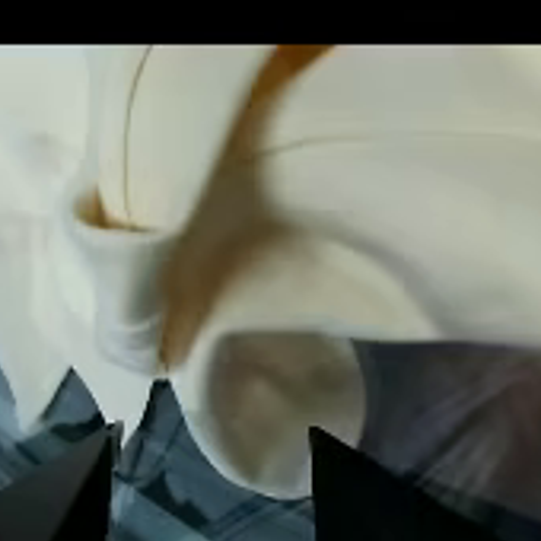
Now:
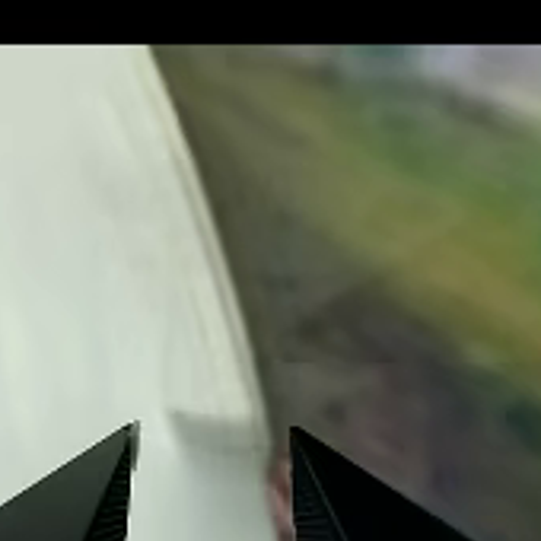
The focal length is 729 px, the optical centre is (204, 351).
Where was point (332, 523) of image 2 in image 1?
on the gripper
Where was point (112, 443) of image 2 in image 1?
on the gripper
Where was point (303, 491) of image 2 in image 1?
on the gripper
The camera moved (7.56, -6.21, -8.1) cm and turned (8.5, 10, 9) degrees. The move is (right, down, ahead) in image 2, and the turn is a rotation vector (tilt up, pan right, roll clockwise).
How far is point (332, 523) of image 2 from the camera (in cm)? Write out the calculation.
In image 1: it moves with the camera, so can't triangulate
Depth ≈ 13.0 cm
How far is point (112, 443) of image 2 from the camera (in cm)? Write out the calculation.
In image 1: it moves with the camera, so can't triangulate
Depth ≈ 15.5 cm
